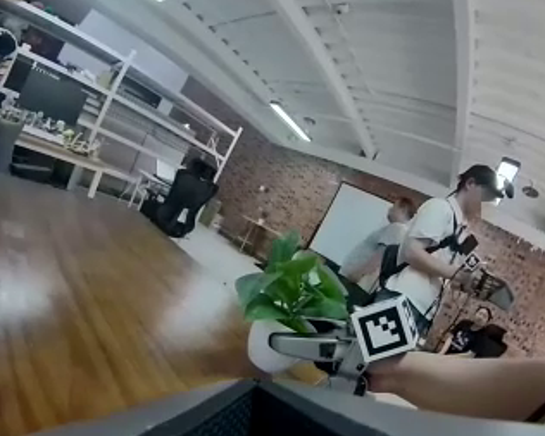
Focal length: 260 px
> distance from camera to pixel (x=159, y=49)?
Its depth is about 133.2 in.
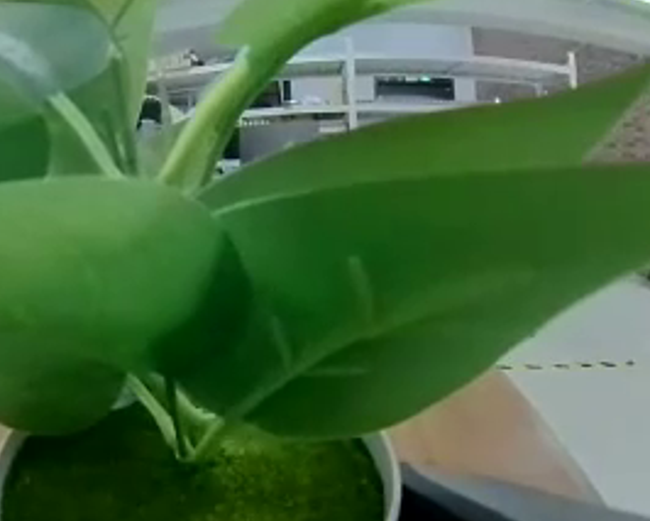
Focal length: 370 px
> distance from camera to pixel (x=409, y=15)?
Its depth is about 139.0 in.
